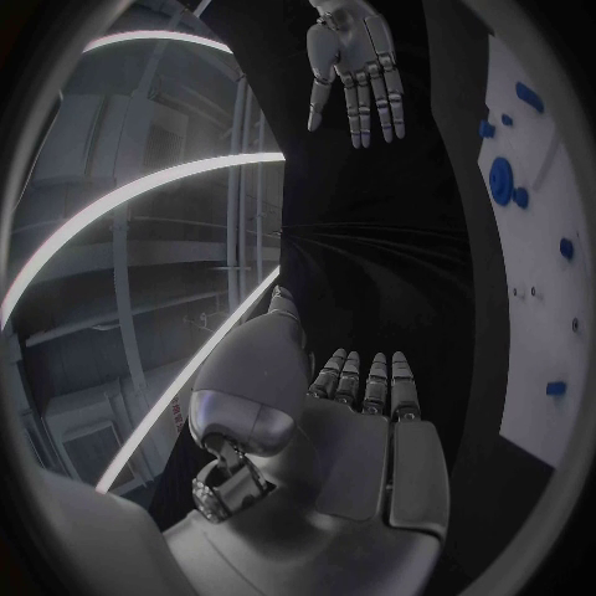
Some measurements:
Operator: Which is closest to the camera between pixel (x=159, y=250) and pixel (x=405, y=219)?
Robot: pixel (x=405, y=219)
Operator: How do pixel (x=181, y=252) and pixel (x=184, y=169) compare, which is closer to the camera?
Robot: pixel (x=184, y=169)
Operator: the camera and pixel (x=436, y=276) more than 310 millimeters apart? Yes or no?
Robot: Yes
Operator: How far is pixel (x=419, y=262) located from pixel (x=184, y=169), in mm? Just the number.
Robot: 1734
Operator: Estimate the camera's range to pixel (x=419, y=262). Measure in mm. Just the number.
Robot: 696
